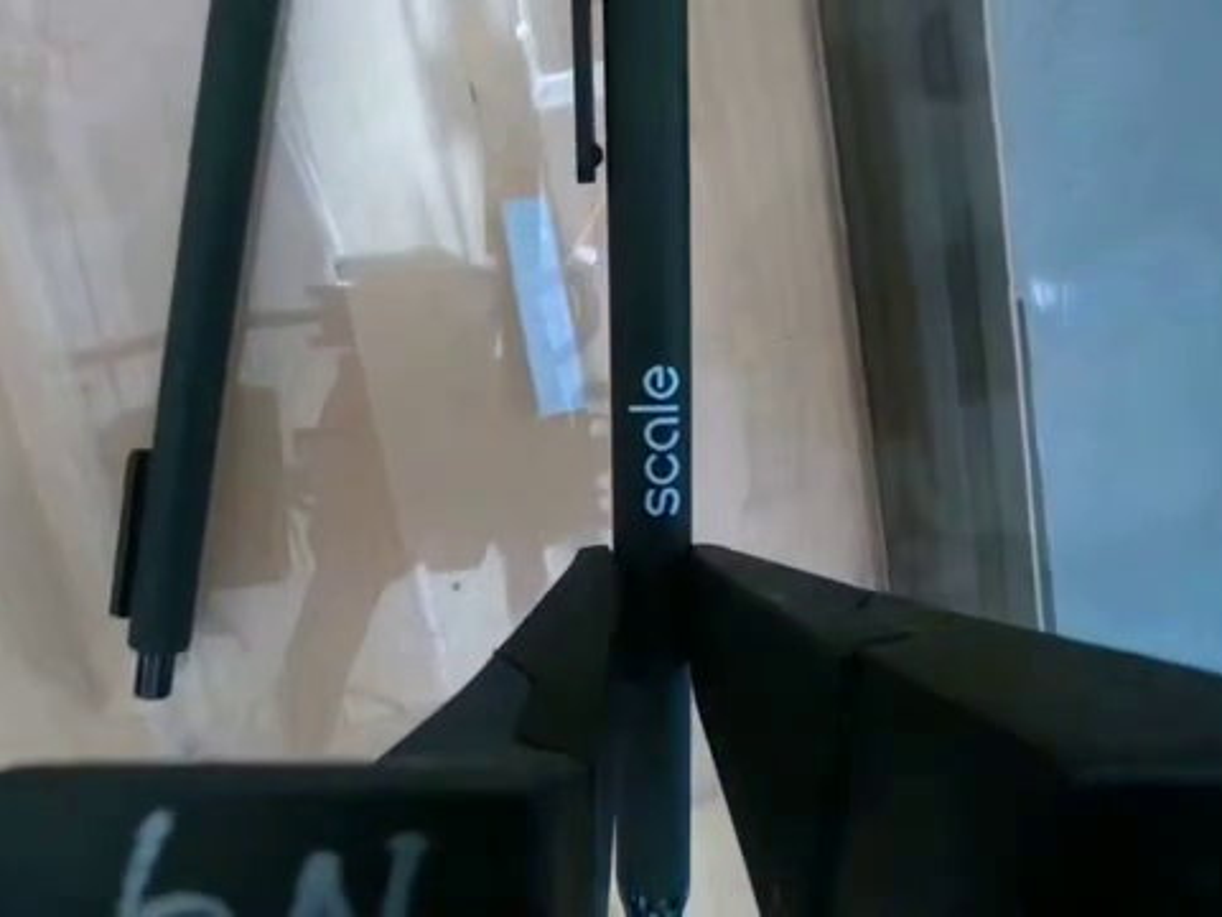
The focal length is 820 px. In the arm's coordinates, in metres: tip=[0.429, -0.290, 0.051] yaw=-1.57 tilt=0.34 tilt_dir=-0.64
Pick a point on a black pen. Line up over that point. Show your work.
Black pen: pixel (645, 306)
Where the gripper would land: (560, 517)
Offset right in the image ~ -0.003 m
Offset up in the image ~ 0.036 m
Image right, in the arm's axes = (cos(yaw), sin(yaw)) = (cos(-1.57), sin(-1.57)) = (0.001, -1.000)
Image up, in the arm's axes = (-sin(yaw), cos(yaw)) = (1.000, 0.001)
Move = offset right * image right + offset up * image up = -0.003 * (0.001, -1.000) + 0.036 * (1.000, 0.001) = (0.036, 0.003) m
Goal = tip + move = (0.429, -0.290) + (0.036, 0.003) = (0.465, -0.287) m
Length of the move = sqrt(0.036**2 + 0.003**2) = 0.036 m
Lined up to begin with (within 0.02 m)? 0.036 >= 0.02, so no
